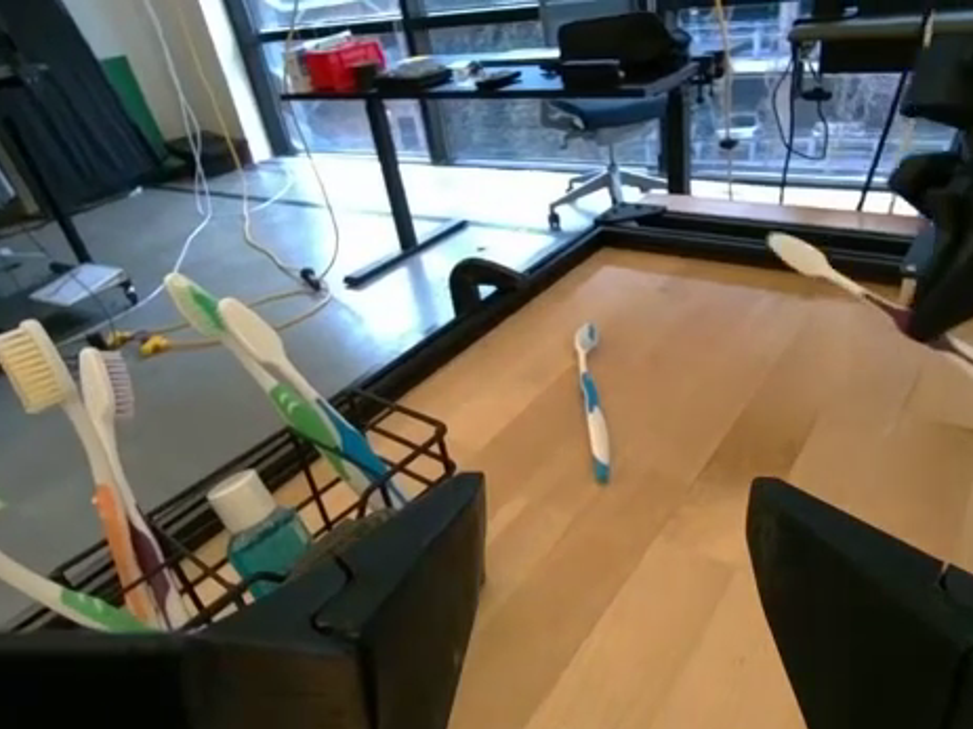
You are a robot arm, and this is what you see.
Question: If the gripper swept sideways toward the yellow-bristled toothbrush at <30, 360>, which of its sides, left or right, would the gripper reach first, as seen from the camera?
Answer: Right.

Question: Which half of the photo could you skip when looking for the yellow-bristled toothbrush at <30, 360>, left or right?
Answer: Right.

